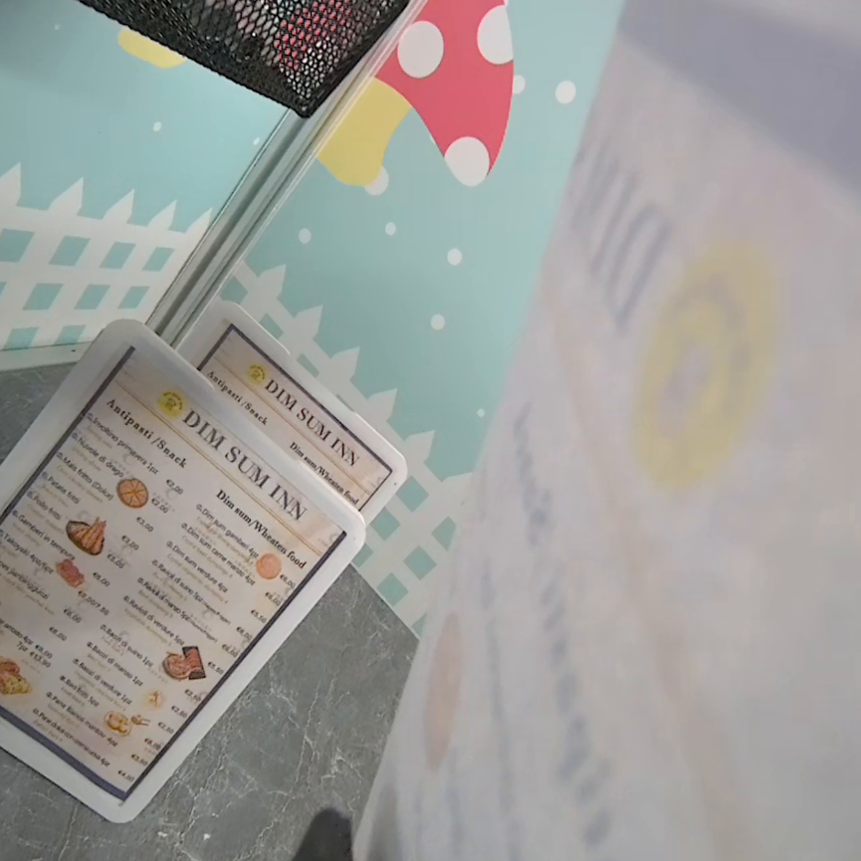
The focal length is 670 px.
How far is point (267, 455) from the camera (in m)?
0.355
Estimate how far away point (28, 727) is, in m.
0.370
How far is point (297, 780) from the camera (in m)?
0.502
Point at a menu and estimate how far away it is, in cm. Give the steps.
Location: (160, 540)
Edge pixels: (17, 728), (238, 439)
Size in pixels = sqrt((238 - 17)^2 + (728 - 439)^2) = 364 px
Physical size ≈ 19.6 cm
Depth = focal length * physical size / size in pixels = 670 * 19.6 / 364 = 36.1 cm
